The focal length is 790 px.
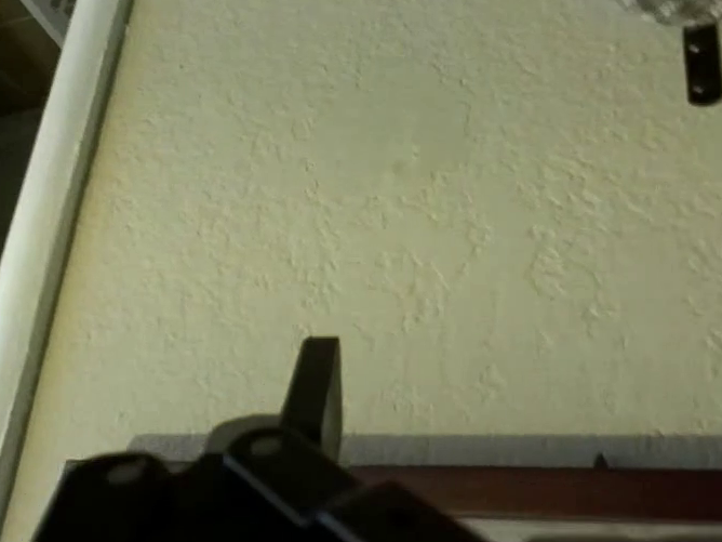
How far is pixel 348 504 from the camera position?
0.095m

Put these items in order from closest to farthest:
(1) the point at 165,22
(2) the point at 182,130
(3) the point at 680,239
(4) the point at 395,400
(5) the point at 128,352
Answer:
(3) the point at 680,239 < (4) the point at 395,400 < (5) the point at 128,352 < (2) the point at 182,130 < (1) the point at 165,22

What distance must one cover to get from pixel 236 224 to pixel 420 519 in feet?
1.090

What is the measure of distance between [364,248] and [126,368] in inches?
5.48

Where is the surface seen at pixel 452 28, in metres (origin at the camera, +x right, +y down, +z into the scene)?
(0.046, -0.123, 0.398)

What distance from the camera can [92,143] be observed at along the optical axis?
0.487m

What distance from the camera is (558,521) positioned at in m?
0.279

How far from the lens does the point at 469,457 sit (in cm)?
31.0

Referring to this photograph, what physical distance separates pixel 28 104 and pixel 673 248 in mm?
1962

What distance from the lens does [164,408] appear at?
0.388m

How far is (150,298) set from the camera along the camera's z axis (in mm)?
419

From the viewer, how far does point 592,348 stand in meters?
0.304

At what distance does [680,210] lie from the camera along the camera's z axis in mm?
308

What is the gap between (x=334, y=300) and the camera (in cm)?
36.6

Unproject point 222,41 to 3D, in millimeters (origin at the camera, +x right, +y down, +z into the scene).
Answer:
(-82, -136, 473)

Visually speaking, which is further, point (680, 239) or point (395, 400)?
point (395, 400)

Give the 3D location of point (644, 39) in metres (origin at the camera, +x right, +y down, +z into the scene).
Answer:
(0.126, -0.103, 0.345)

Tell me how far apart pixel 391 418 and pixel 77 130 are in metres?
0.280

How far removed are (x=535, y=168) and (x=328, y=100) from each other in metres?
0.126

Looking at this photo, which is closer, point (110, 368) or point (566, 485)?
point (566, 485)

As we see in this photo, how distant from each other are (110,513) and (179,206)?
0.347m

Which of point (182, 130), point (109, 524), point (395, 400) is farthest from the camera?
point (182, 130)

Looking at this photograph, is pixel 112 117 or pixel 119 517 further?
pixel 112 117
